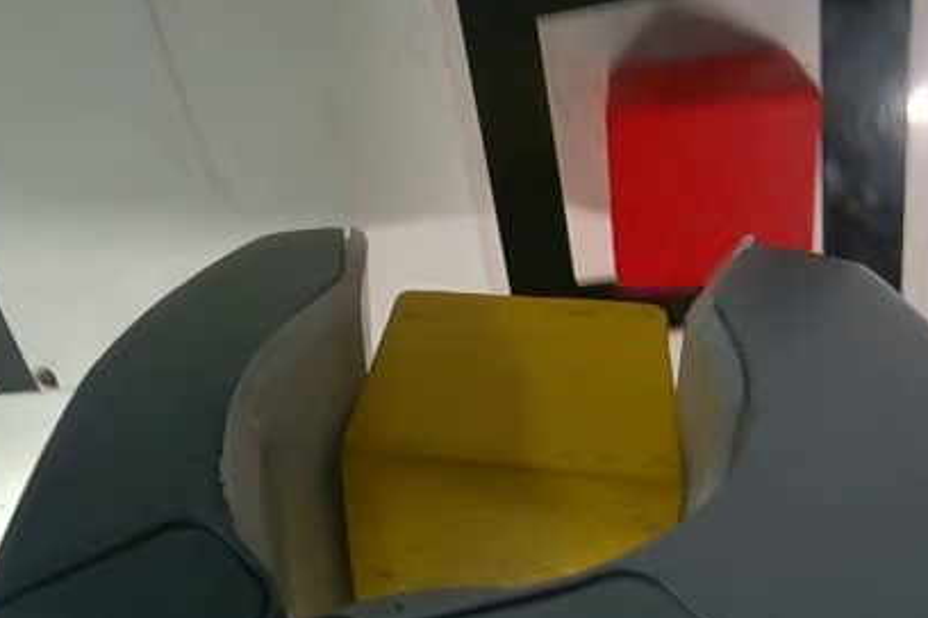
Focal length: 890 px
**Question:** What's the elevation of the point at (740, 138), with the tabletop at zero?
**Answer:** 1.6 inches.

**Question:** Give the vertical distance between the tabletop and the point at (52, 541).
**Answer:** 7.0 inches.

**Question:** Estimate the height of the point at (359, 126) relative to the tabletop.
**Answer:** 0.0 inches.

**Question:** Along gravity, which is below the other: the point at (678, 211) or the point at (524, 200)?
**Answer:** The point at (524, 200).

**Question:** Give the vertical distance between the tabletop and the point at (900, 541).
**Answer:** 6.7 inches.

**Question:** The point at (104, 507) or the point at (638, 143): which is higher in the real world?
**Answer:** The point at (104, 507).

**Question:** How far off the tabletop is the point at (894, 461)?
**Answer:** 6.4 inches.

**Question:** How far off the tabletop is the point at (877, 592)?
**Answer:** 6.9 inches.

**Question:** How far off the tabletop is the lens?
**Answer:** 8.8 inches.

